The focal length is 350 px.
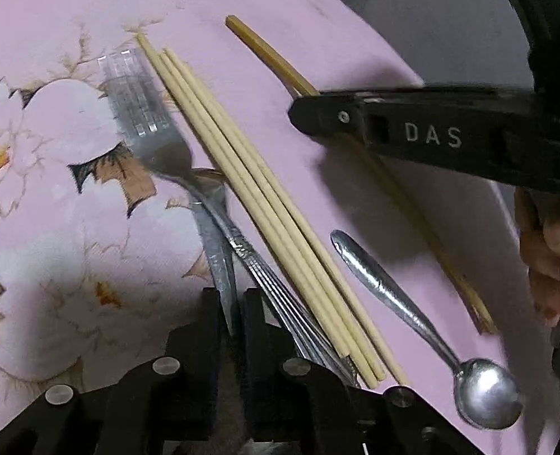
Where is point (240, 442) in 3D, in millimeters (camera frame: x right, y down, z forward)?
(-11, 73, 100)

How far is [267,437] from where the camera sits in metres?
0.070

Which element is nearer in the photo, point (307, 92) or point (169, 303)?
point (169, 303)

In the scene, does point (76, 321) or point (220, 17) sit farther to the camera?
point (220, 17)

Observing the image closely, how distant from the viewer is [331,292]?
137mm

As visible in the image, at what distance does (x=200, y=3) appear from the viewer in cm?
19.0

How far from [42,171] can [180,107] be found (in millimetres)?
71

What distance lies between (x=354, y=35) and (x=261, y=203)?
17.8cm

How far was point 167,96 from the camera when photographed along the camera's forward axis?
15.0cm

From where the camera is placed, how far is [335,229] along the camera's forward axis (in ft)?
0.496

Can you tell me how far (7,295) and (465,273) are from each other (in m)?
0.211

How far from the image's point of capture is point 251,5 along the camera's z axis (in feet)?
0.680

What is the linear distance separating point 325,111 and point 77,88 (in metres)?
0.118

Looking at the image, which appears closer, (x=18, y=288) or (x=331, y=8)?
(x=18, y=288)

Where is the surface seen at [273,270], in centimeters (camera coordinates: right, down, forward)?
(-0.3, 1.7, 13.4)

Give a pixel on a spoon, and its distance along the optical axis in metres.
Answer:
(220,260), 0.127 metres

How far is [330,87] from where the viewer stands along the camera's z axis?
19.1cm

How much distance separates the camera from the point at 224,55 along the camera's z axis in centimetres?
17.5
